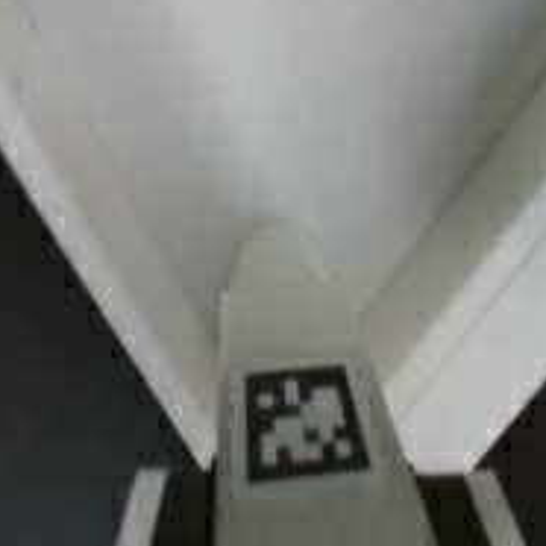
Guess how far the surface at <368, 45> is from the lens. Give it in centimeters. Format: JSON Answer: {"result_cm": 12.8}
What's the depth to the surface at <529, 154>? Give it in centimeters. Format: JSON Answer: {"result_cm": 12.0}
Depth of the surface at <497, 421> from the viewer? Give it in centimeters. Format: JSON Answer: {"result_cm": 12.4}
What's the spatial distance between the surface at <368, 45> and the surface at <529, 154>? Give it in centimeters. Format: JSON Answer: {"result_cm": 4.5}
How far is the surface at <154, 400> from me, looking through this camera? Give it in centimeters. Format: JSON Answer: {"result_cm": 15.0}
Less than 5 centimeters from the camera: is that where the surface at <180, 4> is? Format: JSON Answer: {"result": false}
